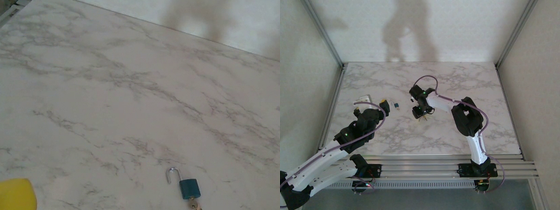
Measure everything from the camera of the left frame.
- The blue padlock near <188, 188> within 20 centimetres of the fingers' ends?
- No
